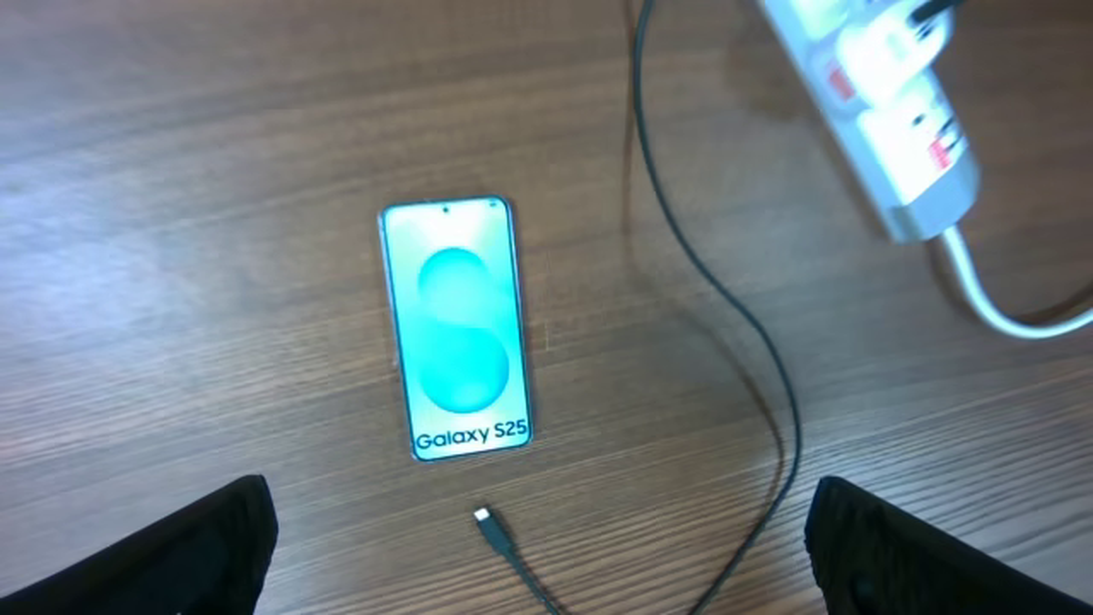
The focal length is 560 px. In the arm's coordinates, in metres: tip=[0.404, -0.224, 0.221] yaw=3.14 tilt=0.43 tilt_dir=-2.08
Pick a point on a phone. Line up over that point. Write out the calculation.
Phone: pixel (461, 342)
Where the gripper would land: (461, 335)
Error right in the picture: about 0.001 m
Error up in the picture: about -0.004 m
Picture right, in the arm's axes = (cos(yaw), sin(yaw)) = (cos(3.14), sin(3.14)) = (-1.000, 0.002)
Picture up, in the arm's axes = (-sin(yaw), cos(yaw)) = (-0.002, -1.000)
Move = error right * picture right + error up * picture up = 0.001 * (-1.000, 0.002) + (-0.004) * (-0.002, -1.000) = (-0.001, 0.004) m
New position = tip + move = (0.404, -0.224) + (-0.001, 0.004) = (0.403, -0.220) m
Distance to move = sqrt((-0.001)^2 + 0.004^2) = 0.004 m
Lined up before moving (within 0.02 m)? 0.004 < 0.02, so yes
